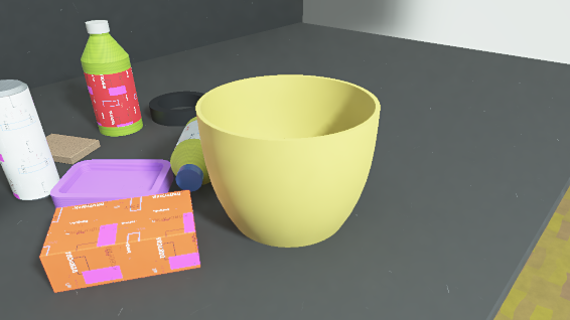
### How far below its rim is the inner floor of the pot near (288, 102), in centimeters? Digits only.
13.0

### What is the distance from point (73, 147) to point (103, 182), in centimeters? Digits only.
12.3

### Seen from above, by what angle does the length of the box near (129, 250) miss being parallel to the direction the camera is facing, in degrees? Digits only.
76

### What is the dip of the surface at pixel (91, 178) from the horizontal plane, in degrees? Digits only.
0

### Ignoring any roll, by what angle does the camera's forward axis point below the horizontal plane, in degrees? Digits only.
28

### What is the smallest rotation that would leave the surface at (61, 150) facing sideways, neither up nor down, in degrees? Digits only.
89

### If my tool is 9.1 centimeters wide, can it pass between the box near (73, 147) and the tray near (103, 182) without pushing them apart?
No.

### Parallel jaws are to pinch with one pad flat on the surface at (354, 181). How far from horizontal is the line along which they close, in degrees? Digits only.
7

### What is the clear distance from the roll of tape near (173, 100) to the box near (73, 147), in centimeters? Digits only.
10.7

